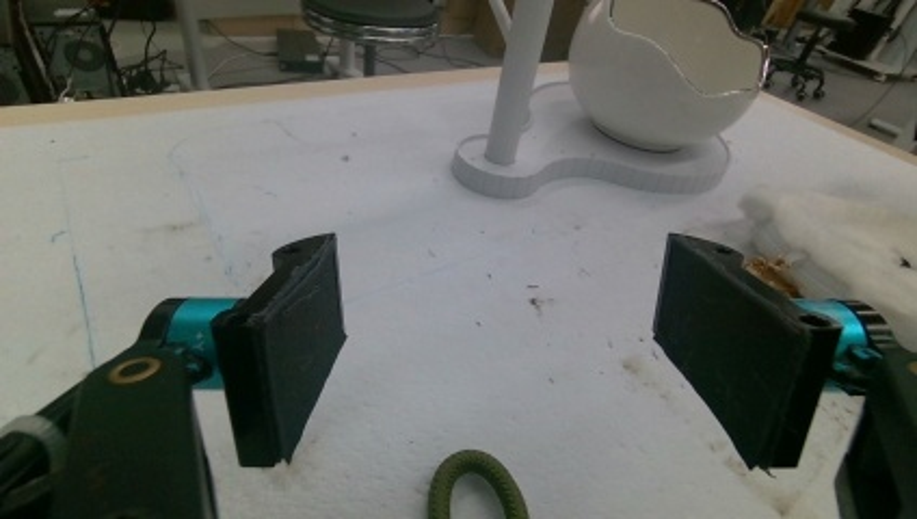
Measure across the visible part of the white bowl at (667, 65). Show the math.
Physical size ≈ 13.5 cm
Edges: (569, 75), (762, 75)
Apparent size = 762 − 569 = 193 px
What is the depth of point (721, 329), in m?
0.085
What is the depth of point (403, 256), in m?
0.239
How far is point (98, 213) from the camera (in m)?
0.227
